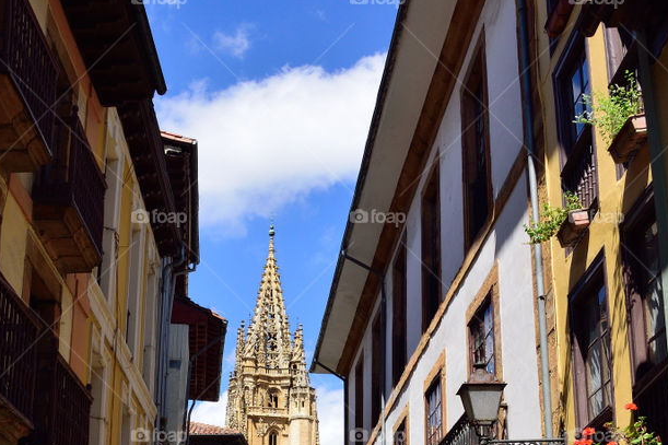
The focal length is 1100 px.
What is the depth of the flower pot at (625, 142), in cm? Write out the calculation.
Opposite edges: (645, 117), (613, 161)
Real size ≈ 39.3 cm
Size in the image = √((645 − 613)² + (161 − 117)²) = 54 px
Depth = focal length × real size ÷ size in the image = 1100 × 39.3 ÷ 54 = 800.6 cm
